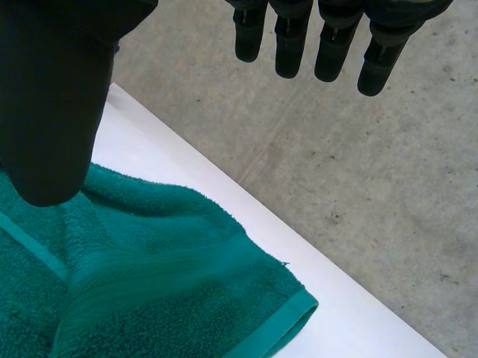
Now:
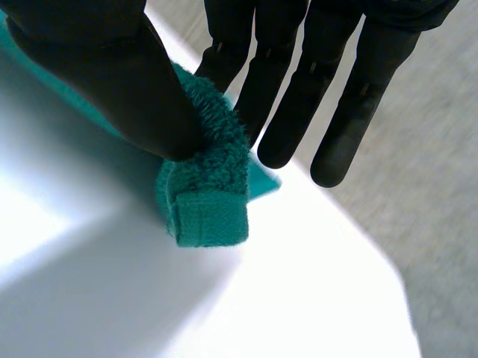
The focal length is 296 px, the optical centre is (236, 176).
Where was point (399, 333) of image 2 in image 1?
out of view
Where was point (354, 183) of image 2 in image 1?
[448, 323]
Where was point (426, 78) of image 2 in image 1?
out of view
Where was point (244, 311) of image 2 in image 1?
out of view
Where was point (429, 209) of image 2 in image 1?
out of view
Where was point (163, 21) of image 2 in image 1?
[217, 170]
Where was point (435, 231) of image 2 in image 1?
out of view
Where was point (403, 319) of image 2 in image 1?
out of view
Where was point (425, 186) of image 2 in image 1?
out of view
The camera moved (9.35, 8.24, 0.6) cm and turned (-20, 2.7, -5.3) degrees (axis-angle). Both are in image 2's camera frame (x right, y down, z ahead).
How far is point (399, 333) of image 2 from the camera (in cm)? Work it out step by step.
In image 1: out of view, so can't triangulate
Depth ≈ 42.2 cm
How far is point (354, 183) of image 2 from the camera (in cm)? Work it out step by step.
In image 1: (448, 323)
Lens distortion: small
With the camera's turn undone = (448, 323) rotated by (20, -2.7, 5.3) degrees = (399, 222)
Parallax in x = 399 − 354 = 45 px
Pixels from centre = 399 − 236 = 163 px
Depth = (focal length × move right − pixels from centre × move ahead) ÷ parallax = (296 × 9.35 − 163 × 0.6) ÷ 45 = (2767.6 − 97.8) ÷ 45 = 2669.8 ÷ 45 = 59.3 cm
